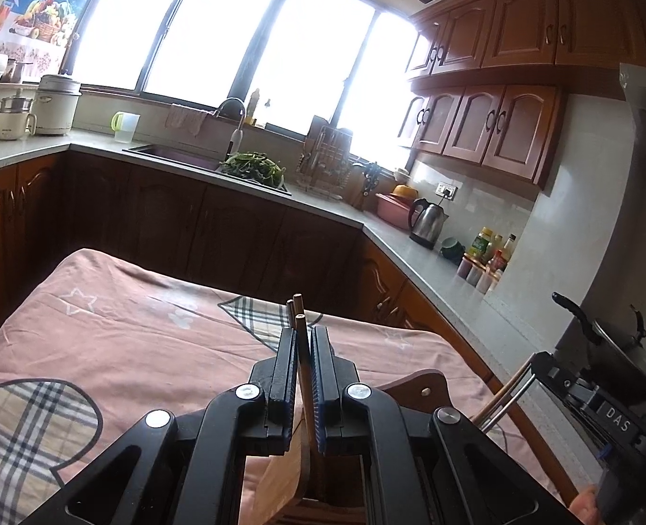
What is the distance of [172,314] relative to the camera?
0.38m

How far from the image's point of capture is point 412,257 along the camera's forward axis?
108.6cm

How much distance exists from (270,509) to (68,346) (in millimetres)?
282

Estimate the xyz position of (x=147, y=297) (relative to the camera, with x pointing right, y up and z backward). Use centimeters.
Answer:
(-26.2, -5.3, -38.3)

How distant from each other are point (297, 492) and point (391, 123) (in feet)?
6.92

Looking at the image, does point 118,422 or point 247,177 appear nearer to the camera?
point 118,422

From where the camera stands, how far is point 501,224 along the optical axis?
1210 mm

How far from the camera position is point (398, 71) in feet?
5.48

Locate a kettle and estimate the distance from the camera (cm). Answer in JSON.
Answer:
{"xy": [428, 222], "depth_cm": 144.0}

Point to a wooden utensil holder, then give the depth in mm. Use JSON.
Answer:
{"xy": [285, 485], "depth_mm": 138}

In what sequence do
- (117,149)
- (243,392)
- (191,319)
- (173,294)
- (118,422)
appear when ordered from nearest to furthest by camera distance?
(243,392) → (118,422) → (191,319) → (173,294) → (117,149)

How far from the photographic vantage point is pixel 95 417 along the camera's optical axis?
0.611 feet

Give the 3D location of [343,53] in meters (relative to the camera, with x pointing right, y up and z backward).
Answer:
(0.173, 1.431, -1.640)

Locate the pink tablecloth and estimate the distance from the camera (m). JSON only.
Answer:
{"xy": [124, 330], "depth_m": 0.306}

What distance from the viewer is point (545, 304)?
721 millimetres

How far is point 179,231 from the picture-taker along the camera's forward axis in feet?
3.80

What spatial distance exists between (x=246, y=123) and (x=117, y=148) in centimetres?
75.9

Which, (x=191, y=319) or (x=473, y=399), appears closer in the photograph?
(x=191, y=319)

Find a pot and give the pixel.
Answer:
[608, 339]

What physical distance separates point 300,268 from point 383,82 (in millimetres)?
1479

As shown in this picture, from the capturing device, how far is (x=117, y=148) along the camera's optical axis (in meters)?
1.02
